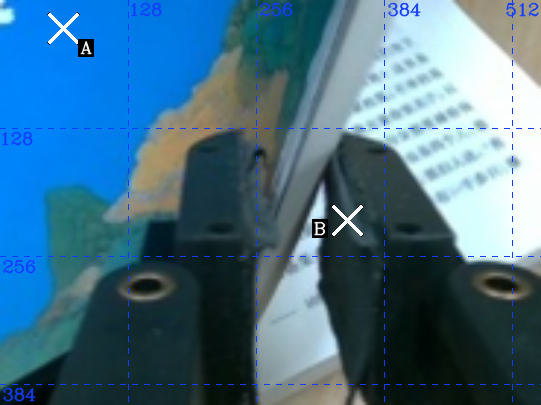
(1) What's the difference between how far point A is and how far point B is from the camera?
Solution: ~11.4 cm
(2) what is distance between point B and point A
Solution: ~15.0 cm
